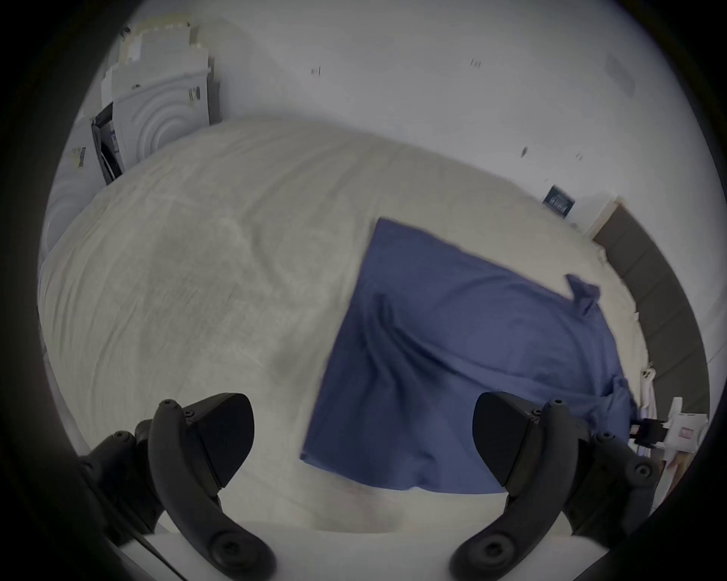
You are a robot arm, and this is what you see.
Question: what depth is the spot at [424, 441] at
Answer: Approximately 15.8 cm

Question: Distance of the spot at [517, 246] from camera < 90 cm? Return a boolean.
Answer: True

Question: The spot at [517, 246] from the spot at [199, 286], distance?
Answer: Approximately 55.3 cm

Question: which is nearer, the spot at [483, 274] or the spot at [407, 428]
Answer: The spot at [407, 428]

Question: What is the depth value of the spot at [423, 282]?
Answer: Approximately 25.9 cm

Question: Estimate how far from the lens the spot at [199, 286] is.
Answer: Approximately 20.1 cm

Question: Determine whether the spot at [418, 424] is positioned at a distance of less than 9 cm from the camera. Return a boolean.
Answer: False

